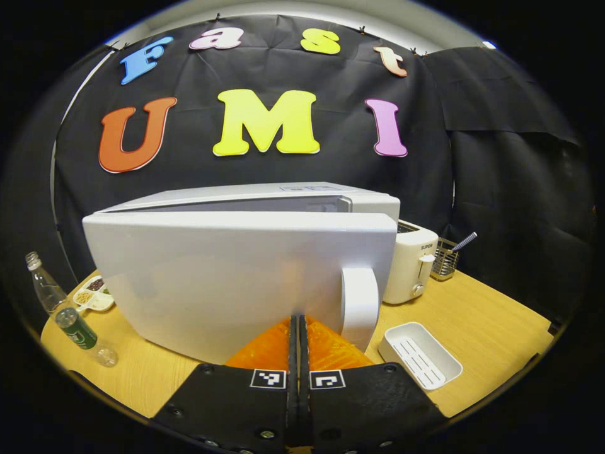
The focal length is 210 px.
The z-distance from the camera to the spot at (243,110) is 20.8 inches.
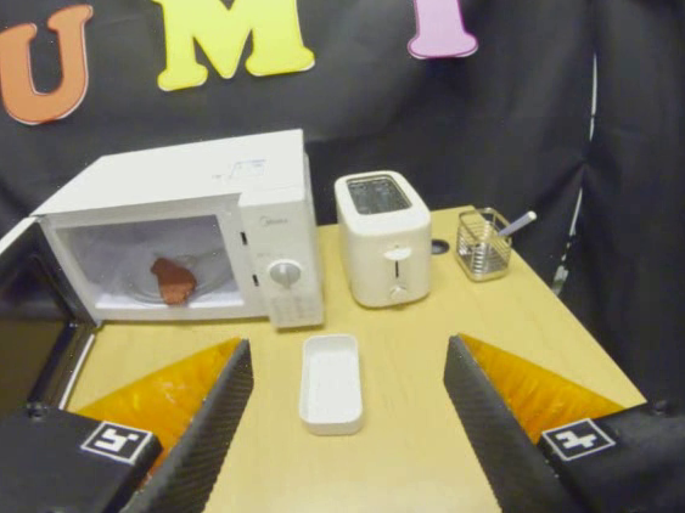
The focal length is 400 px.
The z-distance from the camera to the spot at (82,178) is 22.1 inches.
